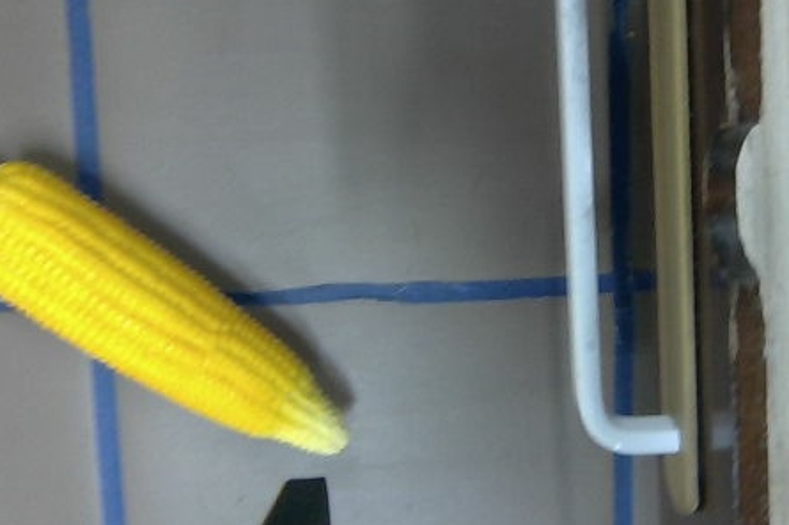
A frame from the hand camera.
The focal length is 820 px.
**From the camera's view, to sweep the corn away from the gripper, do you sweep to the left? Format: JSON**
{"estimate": "yes"}

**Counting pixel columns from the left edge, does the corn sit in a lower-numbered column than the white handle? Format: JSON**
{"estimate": "yes"}

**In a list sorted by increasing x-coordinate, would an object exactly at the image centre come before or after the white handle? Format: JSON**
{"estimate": "before"}

